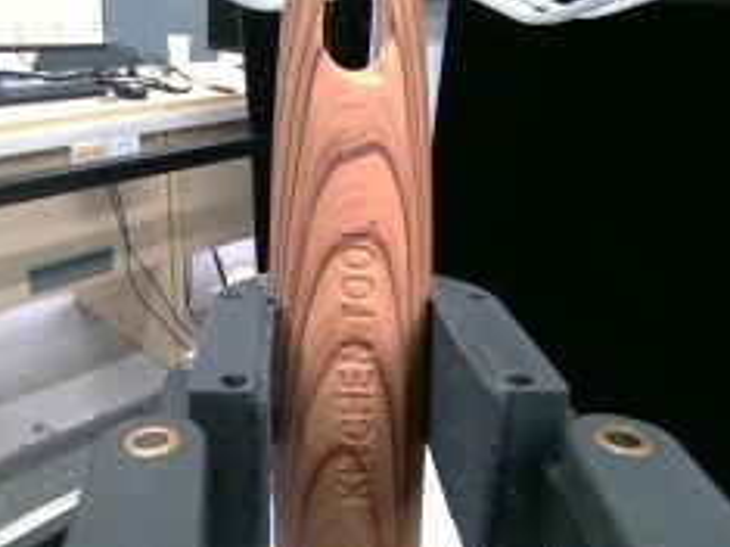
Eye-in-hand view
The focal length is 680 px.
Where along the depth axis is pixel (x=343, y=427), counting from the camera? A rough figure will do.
10 centimeters

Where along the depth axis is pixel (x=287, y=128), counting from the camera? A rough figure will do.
10 centimeters

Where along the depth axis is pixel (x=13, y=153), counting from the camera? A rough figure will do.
128 centimeters

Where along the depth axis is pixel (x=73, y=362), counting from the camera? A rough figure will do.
181 centimeters

